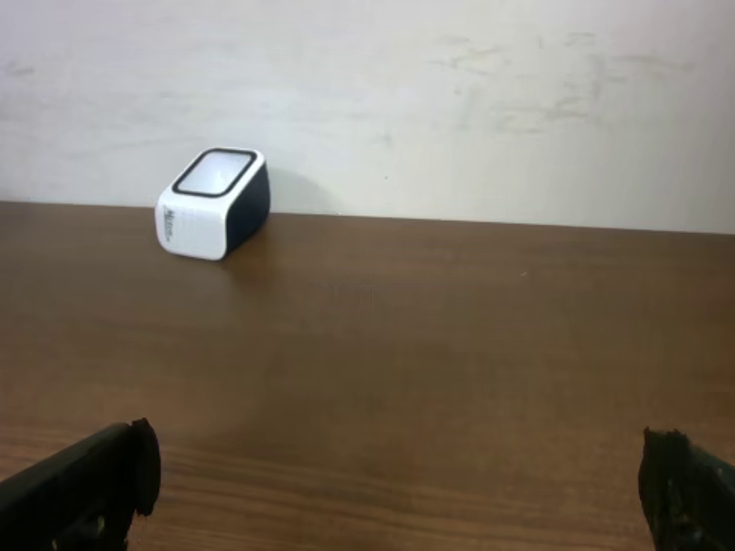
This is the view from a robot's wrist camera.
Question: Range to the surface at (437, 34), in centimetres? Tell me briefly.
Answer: Relative to the camera, the surface at (437, 34) sits at a depth of 52.6 centimetres.

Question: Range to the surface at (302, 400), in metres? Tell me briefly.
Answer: The surface at (302, 400) has a depth from the camera of 0.352 metres.

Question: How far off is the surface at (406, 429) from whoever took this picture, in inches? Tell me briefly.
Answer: The distance from the camera to the surface at (406, 429) is 12.8 inches.

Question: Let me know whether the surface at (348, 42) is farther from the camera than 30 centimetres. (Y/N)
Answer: Y

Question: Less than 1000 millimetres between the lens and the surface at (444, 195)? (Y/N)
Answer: Y

